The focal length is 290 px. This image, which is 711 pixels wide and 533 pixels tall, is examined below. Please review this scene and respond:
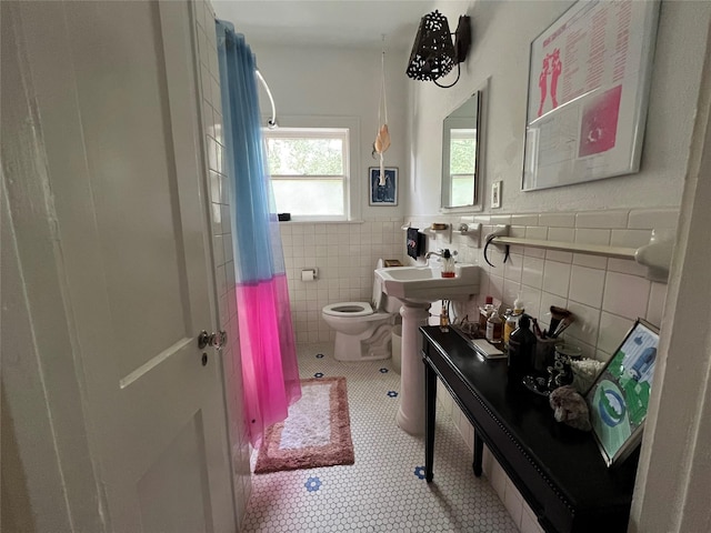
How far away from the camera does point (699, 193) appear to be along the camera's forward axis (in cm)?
30

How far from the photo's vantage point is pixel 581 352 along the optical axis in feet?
2.92

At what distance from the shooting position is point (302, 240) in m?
2.67

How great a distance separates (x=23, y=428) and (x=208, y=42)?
1.20 metres

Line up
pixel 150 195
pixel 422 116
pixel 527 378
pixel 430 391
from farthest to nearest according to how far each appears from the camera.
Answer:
pixel 422 116 → pixel 430 391 → pixel 527 378 → pixel 150 195

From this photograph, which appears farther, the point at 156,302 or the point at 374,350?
the point at 374,350

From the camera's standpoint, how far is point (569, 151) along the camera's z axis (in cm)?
92

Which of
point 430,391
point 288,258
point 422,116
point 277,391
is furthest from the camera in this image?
point 288,258

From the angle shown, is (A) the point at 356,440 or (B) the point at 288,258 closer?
(A) the point at 356,440

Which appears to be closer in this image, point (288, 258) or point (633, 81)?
point (633, 81)

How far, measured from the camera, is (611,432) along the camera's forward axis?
0.62 meters

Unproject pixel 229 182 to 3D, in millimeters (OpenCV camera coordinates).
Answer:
(-572, -380, 1318)

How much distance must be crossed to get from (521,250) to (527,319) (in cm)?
38

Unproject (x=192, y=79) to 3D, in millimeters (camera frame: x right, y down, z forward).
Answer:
(-483, -555, 862)

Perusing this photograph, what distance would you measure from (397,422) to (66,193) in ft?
5.89

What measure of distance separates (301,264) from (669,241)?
239 cm

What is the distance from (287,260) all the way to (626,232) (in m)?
2.35

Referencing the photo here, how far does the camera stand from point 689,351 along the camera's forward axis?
32cm

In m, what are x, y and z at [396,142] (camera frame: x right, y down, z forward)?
(0.37, -1.12, 2.63)

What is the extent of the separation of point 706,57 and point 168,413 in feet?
3.31

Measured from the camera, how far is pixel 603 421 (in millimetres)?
649

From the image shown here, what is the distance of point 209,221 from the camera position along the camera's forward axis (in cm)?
94

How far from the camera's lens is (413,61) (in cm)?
164
